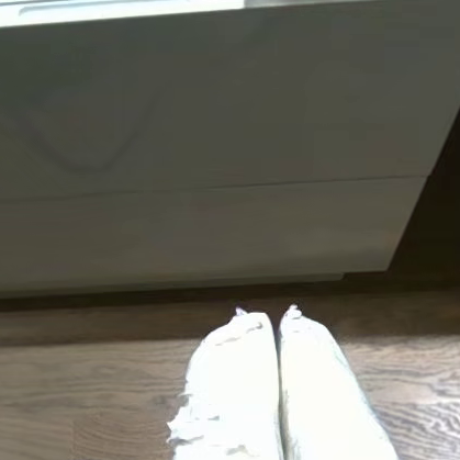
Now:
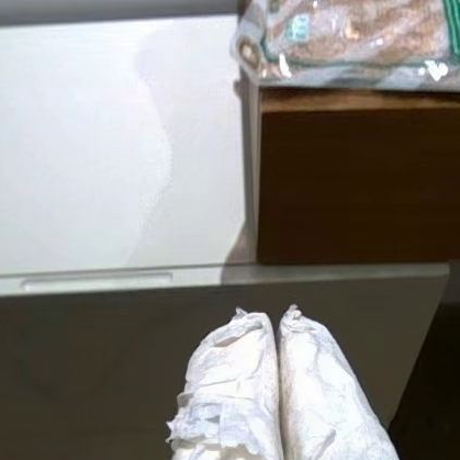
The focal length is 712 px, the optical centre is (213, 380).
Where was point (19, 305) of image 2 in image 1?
[18, 40]
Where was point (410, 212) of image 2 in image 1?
out of view
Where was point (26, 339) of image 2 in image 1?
[31, 83]
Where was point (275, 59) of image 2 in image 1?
out of view
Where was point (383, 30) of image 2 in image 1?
out of view
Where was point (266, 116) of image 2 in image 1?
out of view
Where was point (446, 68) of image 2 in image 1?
out of view
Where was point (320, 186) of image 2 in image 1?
out of view
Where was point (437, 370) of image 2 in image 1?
out of view
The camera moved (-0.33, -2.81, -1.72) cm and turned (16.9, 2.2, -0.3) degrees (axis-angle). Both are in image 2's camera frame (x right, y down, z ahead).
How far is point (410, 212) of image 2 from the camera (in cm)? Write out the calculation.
In image 1: out of view, so can't triangulate
Depth ~ 51.4 cm
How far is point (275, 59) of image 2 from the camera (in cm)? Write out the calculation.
In image 1: out of view, so can't triangulate
Depth ~ 42.9 cm
